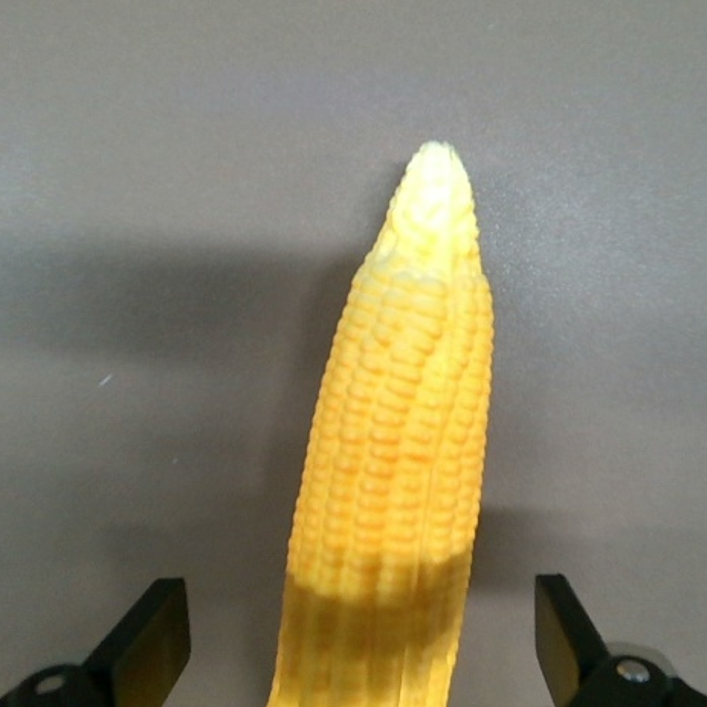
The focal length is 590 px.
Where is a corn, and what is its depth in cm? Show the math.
Position in the image: (387, 515)
Edge pixels: (312, 432), (483, 456)
Size in the image = sqrt((483 - 312)^2 + (456 - 432)^2) = 173 px
Physical size ≈ 4.2 cm
Distance from the camera = focal length * physical size / size in the image = 590 * 4.2 / 173 = 14.3 cm
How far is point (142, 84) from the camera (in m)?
0.159
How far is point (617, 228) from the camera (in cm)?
16.7
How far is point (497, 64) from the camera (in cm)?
15.9
